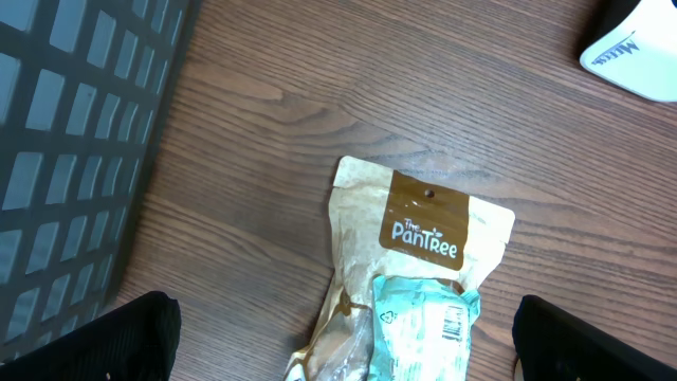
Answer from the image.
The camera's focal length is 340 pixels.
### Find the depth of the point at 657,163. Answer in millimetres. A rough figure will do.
286

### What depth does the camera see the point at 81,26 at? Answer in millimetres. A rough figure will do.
154

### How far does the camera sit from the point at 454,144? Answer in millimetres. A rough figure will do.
287

